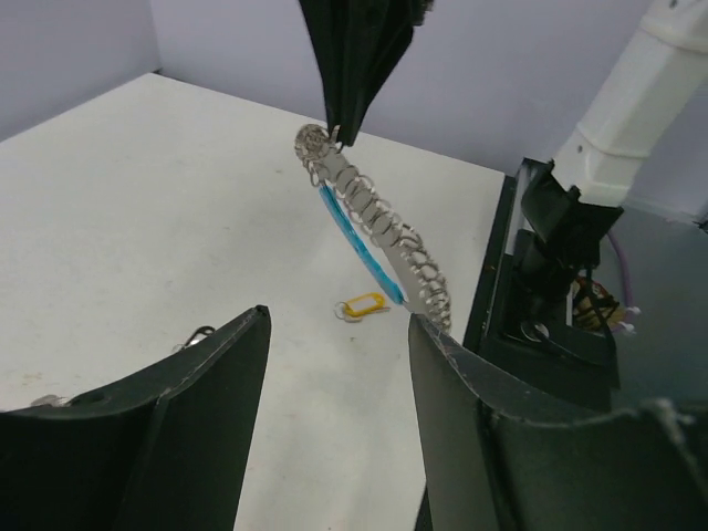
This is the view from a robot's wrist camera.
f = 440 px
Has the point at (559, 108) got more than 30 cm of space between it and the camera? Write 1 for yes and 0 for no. 1
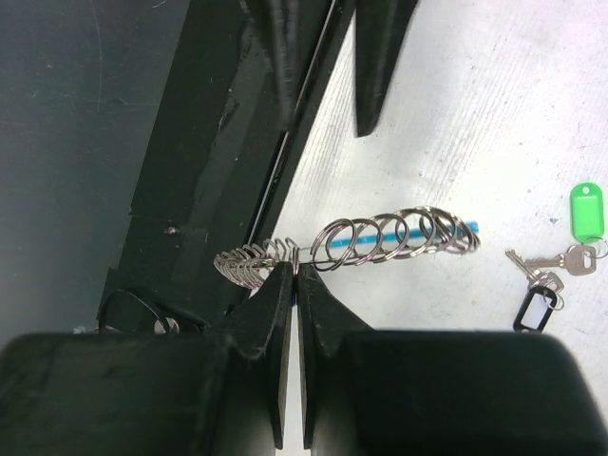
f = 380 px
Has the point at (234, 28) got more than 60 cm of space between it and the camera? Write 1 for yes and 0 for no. 0
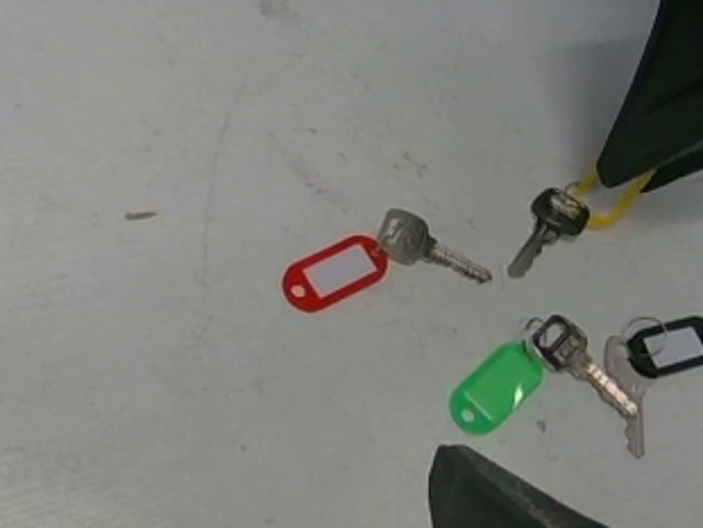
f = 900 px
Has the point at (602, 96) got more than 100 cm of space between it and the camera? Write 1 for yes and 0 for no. 0
